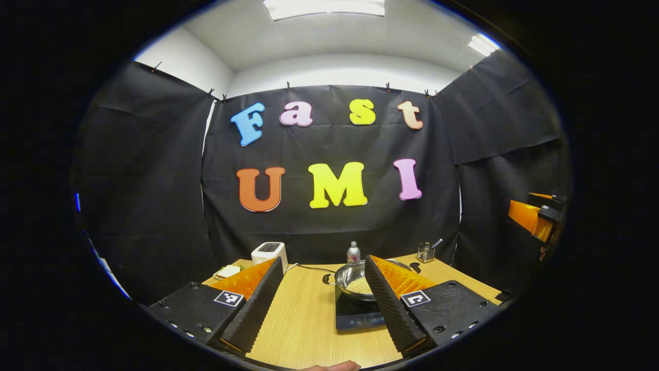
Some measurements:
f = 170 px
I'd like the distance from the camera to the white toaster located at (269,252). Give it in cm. 63.0
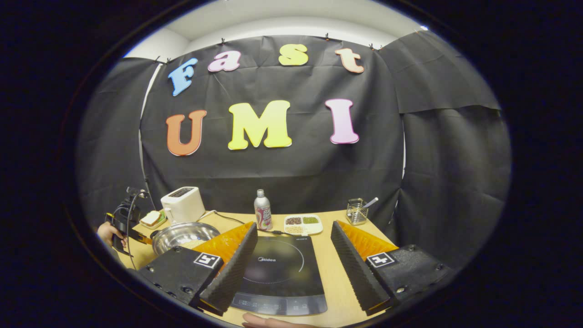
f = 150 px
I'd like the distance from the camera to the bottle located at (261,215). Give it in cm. 54.2
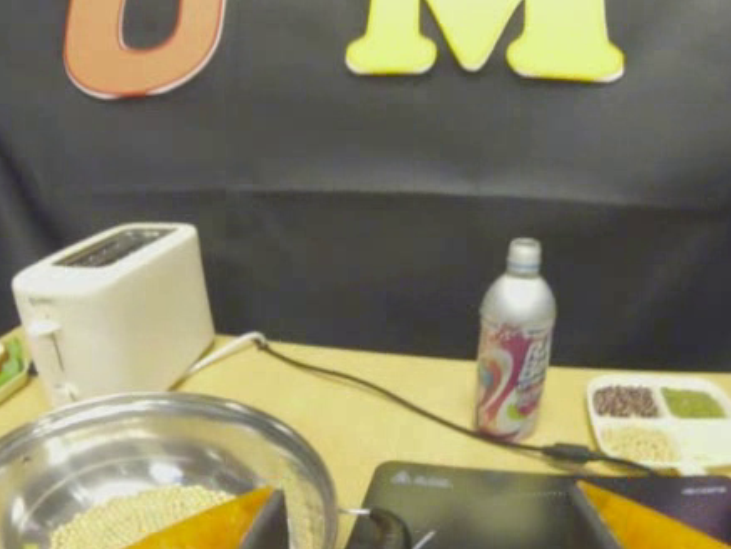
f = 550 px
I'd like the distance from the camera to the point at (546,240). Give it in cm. 66.8
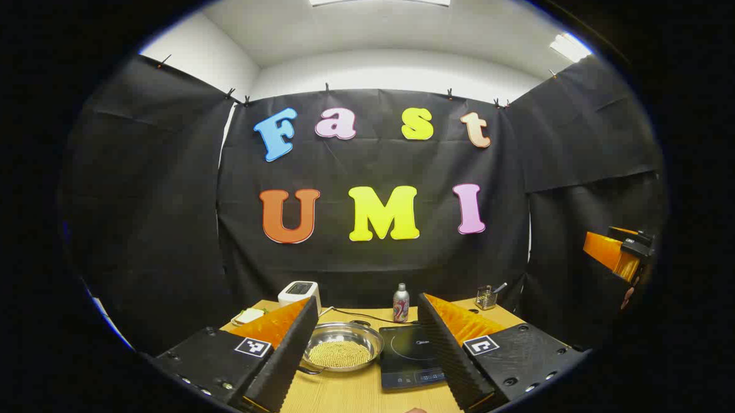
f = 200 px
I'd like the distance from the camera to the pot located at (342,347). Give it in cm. 47.2
